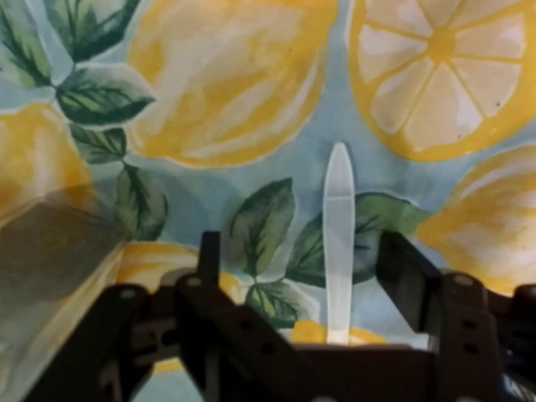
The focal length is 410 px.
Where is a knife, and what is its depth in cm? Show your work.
Location: (340, 246)
Edges: (323, 243), (354, 243)
Size in pixels = 354 - 323 = 31 px
Real size: about 1.2 cm
Distance = focal length * real size / size in pixels = 410 * 1.2 / 31 = 15.9 cm
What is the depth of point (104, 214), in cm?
17.0
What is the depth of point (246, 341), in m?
0.087
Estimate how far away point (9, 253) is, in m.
0.132
